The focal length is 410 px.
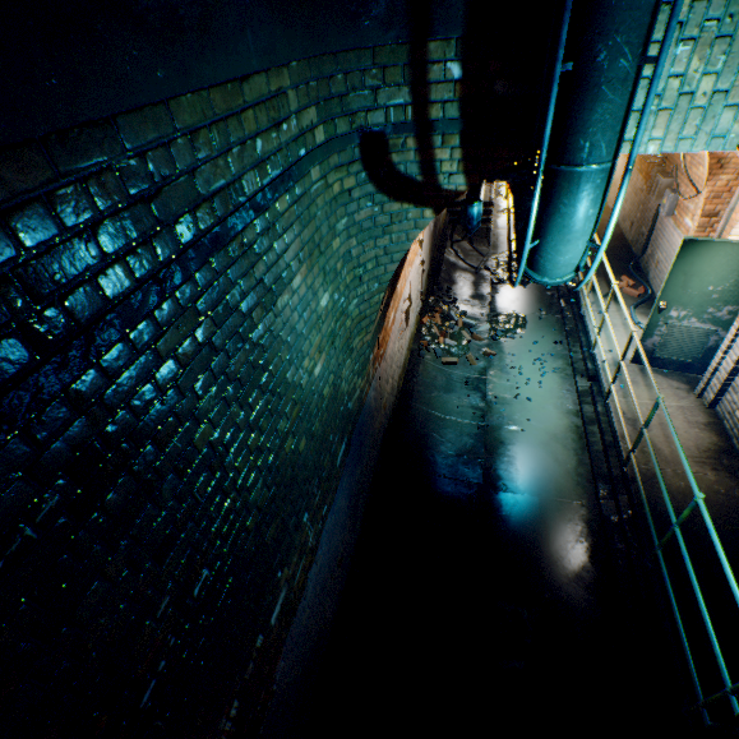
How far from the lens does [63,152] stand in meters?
1.14

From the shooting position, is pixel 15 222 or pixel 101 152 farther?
pixel 101 152

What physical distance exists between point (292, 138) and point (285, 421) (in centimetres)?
171

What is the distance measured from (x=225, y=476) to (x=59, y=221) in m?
1.28

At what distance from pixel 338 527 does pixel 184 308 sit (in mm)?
3006

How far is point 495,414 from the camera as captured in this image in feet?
24.3

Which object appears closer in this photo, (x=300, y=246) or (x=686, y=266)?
(x=300, y=246)

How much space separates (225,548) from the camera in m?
2.05

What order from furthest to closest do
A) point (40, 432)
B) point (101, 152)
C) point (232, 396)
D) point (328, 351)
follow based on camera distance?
point (328, 351)
point (232, 396)
point (101, 152)
point (40, 432)

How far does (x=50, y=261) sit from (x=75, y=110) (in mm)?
418

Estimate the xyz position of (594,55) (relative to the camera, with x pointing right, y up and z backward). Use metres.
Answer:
(1.19, 1.65, -2.18)

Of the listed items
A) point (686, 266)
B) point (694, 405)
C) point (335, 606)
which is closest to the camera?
point (335, 606)

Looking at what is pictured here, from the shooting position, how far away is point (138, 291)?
4.56ft

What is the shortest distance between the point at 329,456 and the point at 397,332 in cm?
307

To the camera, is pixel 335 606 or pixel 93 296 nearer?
pixel 93 296

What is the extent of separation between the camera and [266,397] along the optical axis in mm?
2353

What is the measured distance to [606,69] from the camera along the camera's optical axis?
2192 mm

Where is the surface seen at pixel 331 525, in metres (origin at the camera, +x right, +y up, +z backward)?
(-0.35, -1.45, -3.75)

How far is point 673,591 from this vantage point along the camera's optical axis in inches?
159

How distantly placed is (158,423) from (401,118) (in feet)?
9.11

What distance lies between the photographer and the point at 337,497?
3.88m

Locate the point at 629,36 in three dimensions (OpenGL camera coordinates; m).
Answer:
(1.33, 1.69, -2.10)

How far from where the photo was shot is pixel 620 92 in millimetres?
2261
